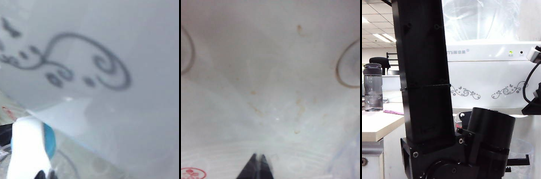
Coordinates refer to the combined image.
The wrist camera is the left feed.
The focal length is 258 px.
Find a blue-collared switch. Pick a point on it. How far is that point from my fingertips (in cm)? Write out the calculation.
Where the fingertips would meet: at (44, 171), depth ≈ 9.6 cm
Blue-collared switch: at (29, 153), depth ≈ 11.6 cm
Forward = object depth - fingertip depth = 11.6 - 9.6 = 2.0 cm
Right of the fingertips ≈ -0.8 cm
Down from the fingertips ≈ 0.0 cm
Straight-line distance = sqrt(forward^2 + right^2 + down^2) = sqrt(2.0^2 + (-0.8)^2 + 0.0^2) = 2.2 cm
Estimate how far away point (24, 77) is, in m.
0.091
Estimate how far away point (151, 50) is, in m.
0.049
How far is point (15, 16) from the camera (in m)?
0.070
